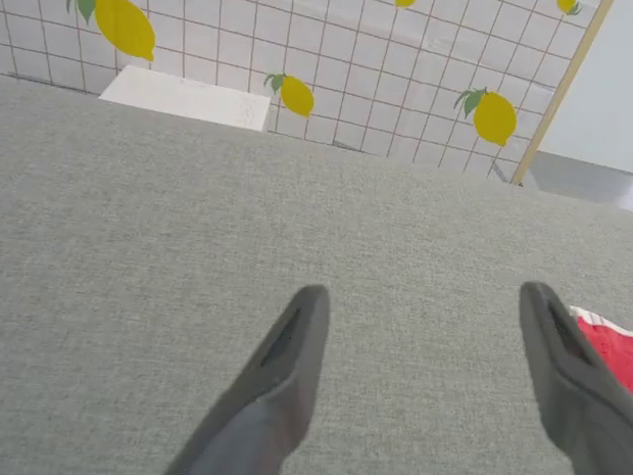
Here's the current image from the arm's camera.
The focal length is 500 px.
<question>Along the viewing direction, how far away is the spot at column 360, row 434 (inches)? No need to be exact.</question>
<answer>The spot at column 360, row 434 sits about 7 in away.</answer>
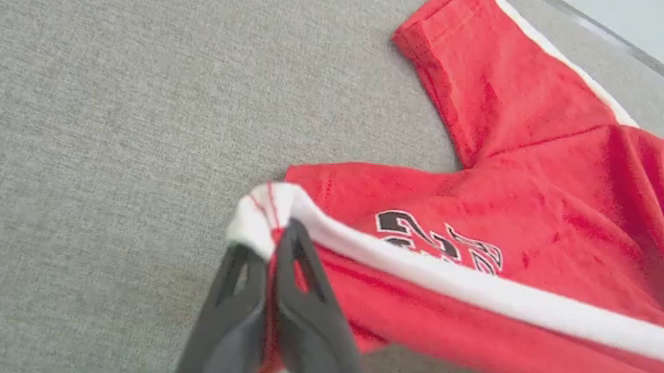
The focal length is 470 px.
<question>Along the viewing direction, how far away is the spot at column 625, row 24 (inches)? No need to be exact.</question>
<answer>The spot at column 625, row 24 sits about 50 in away.</answer>
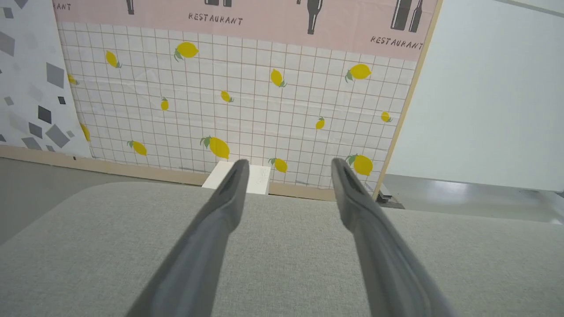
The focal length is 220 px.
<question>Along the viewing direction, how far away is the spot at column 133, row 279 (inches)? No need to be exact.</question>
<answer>The spot at column 133, row 279 sits about 9 in away.</answer>
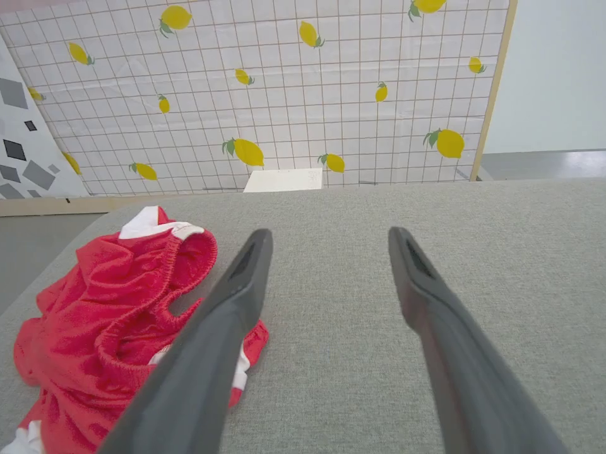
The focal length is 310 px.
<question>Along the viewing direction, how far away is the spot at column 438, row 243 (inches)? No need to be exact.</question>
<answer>The spot at column 438, row 243 sits about 12 in away.</answer>
